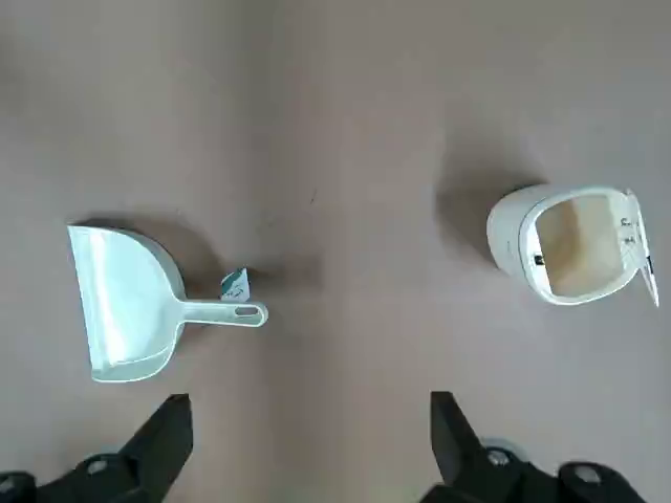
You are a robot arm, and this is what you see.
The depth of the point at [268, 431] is 25.2in.
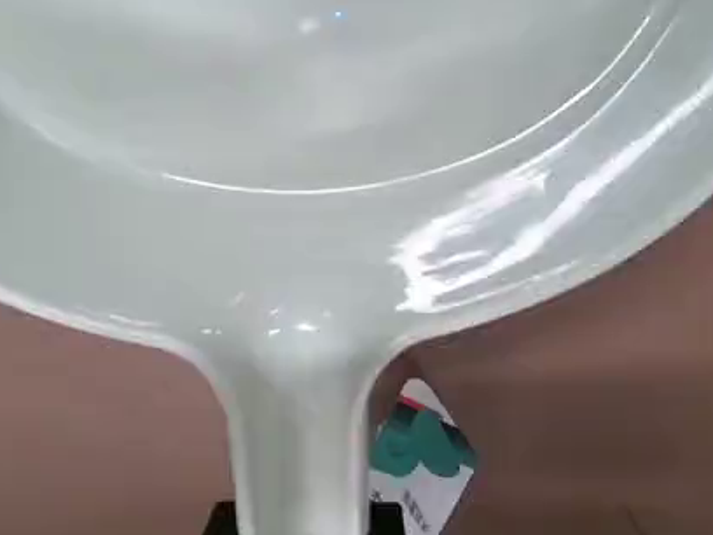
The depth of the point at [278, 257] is 6.3in.
